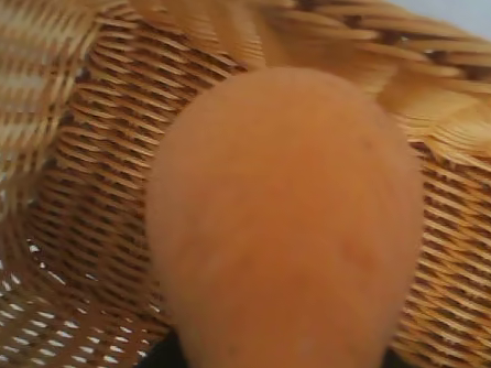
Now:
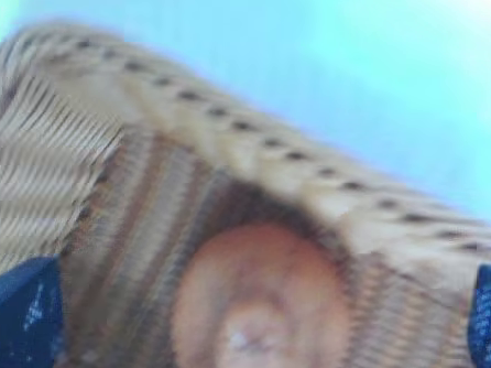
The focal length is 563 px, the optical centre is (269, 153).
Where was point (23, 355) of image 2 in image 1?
on the gripper
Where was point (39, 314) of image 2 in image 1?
on the gripper
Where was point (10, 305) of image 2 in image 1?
on the gripper
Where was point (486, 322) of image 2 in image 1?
on the gripper
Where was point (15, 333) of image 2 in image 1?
on the gripper
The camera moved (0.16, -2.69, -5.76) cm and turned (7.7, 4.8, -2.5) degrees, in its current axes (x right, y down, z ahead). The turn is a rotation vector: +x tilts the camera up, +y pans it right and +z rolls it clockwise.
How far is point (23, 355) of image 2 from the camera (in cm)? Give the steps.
In image 1: it moves with the camera, so can't triangulate
Estimated depth ≈ 10.4 cm
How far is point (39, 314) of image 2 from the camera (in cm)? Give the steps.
In image 1: it moves with the camera, so can't triangulate
Estimated depth ≈ 10.9 cm
